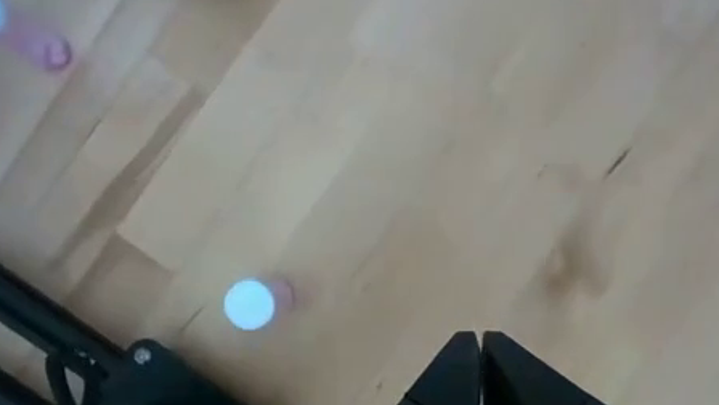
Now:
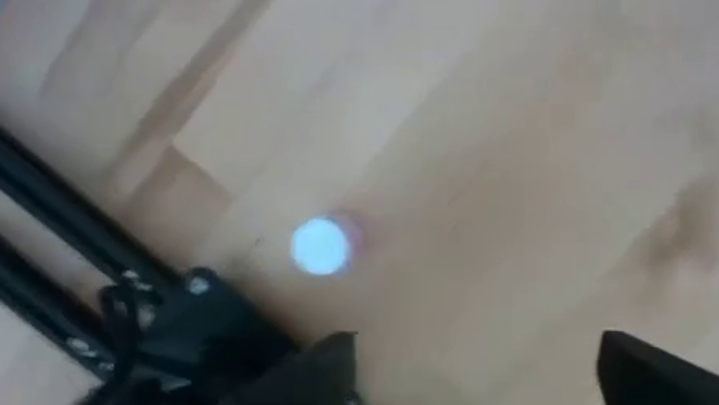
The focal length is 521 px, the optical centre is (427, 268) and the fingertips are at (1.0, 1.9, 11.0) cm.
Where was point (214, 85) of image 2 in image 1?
[152, 179]
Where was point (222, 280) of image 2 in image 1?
[166, 349]
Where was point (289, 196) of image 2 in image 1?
[224, 268]
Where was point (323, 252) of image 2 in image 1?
[254, 308]
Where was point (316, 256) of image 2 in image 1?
[247, 312]
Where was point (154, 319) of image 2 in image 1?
[102, 390]
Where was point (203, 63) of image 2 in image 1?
[142, 162]
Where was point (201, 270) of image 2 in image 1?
[145, 342]
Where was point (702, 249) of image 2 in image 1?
[588, 279]
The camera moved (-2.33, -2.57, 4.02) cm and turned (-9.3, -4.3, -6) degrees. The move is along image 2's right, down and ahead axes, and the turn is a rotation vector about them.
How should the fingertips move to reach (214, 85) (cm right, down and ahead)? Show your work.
In image 1: (152, 179)
Lens distortion: small
Without the rotation = (152, 179) rotated by (9.3, 4.3, 6) degrees = (204, 67)
Parallax in y = 67 - 85 = -18 px
Pixels from centre = 67 - 268 = -201 px
Depth = (focal length * move down - pixels from centre * move ahead) / parallax = (521 * (-2.57) - (-201) * 4.02) / (-18) = (-1338.97 - (-808.02)) / (-18) = -530.95 / (-18) = 29.5 cm
Right of the camera = (x - centre x) * depth / focal length = (214 - 427) * 29.5 / 521 = -12.1 cm
Down from the camera = (y - centre y) * depth / focal length = (85 - 268) * 29.5 / 521 = -10.4 cm
From the fingertips = (right, down, depth) - fingertips = (-12.1, -10.4, 29.5) - (1.0, 1.9, 11.0) = (-13.1, -12.3, 18.5) cm
Is that point where the fingertips would close? no
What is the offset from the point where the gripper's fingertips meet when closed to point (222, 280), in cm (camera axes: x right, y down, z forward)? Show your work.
In image 1: (166, 349)
Lens distortion: small
Without the rotation = (166, 349) rotated by (9.3, 4.3, 6) degrees = (213, 238)
Parallax in y = 238 - 280 = -42 px
Pixels from centre = 238 - 268 = -30 px
Depth = (focal length * move down - pixels from centre * move ahead) / parallax = (521 * (-2.57) - (-30) * 4.02) / (-42) = (-1338.97 - (-120.6)) / (-42) = -1218.37 / (-42) = 29.0 cm
Right of the camera = (x - centre x) * depth / focal length = (222 - 427) * 29.0 / 521 = -11.4 cm
Down from the camera = (y - centre y) * depth / focal length = (280 - 268) * 29.0 / 521 = 0.7 cm
From the fingertips = (right, down, depth) - fingertips = (-11.4, 0.7, 29.0) - (1.0, 1.9, 11.0) = (-12.4, -1.2, 18.0) cm
Is that point where the fingertips would close? no
